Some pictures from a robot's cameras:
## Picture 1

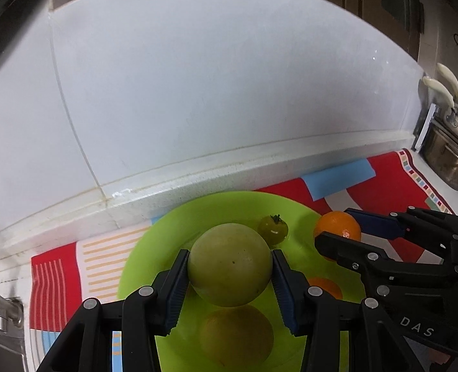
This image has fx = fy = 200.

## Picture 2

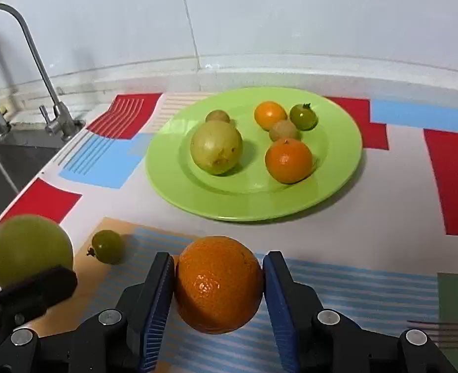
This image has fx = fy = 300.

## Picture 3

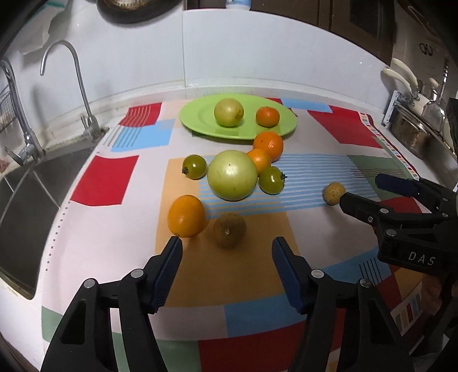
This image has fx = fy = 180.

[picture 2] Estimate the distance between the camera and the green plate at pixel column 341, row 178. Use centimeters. About 24.4 centimetres from the camera.
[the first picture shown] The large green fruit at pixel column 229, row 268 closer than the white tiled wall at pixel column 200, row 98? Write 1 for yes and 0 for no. 1
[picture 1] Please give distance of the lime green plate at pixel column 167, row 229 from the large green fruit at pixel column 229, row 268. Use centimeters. roughly 11.6 centimetres
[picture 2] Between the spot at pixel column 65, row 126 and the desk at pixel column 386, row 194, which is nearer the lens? The desk at pixel column 386, row 194, it seems.
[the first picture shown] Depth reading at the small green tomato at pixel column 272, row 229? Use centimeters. Approximately 17.3 centimetres.
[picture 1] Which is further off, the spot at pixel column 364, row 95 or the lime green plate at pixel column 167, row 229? The more distant is the spot at pixel column 364, row 95.
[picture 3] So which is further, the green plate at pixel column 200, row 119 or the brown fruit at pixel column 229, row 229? The green plate.
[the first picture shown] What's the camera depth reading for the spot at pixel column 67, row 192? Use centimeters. Estimated at 15.8 centimetres.
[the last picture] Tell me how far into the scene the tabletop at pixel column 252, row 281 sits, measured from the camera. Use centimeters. 12.8 centimetres.
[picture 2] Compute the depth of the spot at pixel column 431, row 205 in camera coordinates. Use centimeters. Looks like 22.6 centimetres.
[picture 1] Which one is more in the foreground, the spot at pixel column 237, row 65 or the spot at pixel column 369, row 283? That would be the spot at pixel column 369, row 283.
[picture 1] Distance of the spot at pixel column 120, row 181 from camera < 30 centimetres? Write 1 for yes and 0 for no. 1
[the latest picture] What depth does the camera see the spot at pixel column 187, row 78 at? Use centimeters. About 34.7 centimetres.
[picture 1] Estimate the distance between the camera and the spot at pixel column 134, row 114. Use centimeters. I'd estimate 14.8 centimetres.
